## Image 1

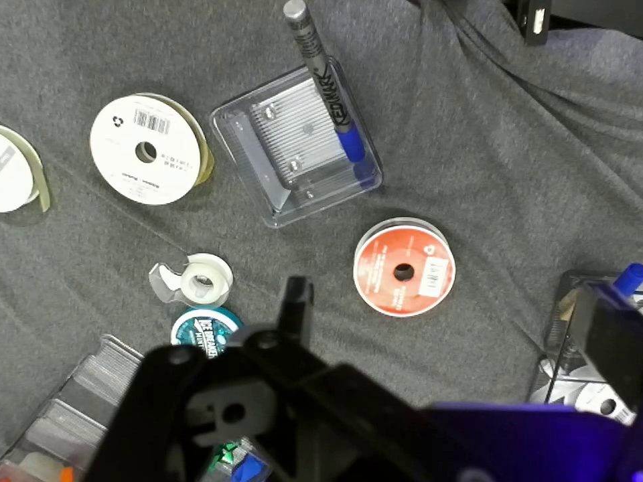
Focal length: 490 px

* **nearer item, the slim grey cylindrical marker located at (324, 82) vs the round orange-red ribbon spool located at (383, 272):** the slim grey cylindrical marker
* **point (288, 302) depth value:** 137 millimetres
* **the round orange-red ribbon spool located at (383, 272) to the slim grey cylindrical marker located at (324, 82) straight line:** 220 millimetres
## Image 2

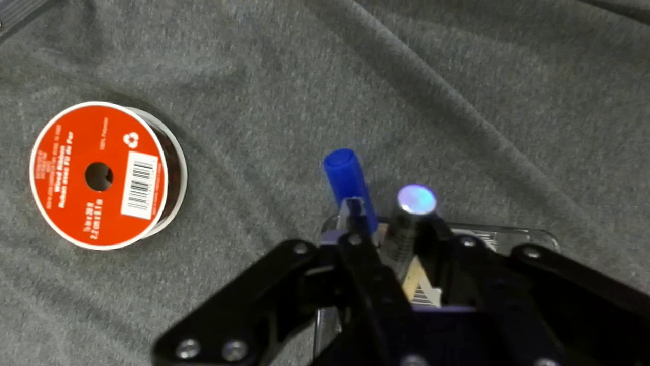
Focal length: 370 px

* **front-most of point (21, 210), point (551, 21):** point (551, 21)
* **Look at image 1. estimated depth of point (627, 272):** 404 millimetres
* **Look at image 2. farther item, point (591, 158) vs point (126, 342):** point (126, 342)
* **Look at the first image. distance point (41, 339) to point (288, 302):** 559 millimetres
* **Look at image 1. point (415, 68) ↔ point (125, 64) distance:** 259 millimetres
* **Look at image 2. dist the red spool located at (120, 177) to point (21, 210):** 107 millimetres
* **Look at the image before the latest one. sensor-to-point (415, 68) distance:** 434 millimetres
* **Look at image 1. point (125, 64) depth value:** 453 millimetres
